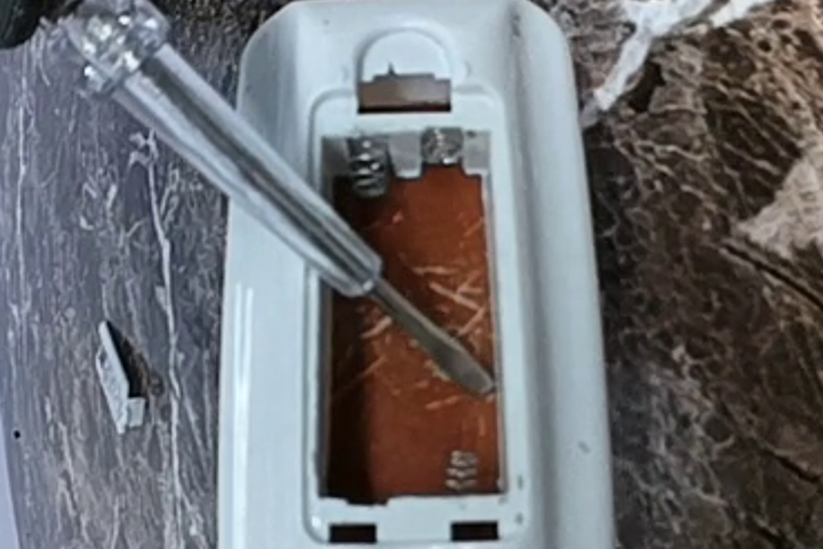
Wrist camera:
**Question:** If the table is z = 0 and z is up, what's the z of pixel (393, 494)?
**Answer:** 49 millimetres

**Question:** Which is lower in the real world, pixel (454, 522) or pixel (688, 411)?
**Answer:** Pixel (688, 411)

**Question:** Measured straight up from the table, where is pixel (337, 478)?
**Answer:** 54 millimetres

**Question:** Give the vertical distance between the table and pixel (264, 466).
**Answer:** 61 millimetres

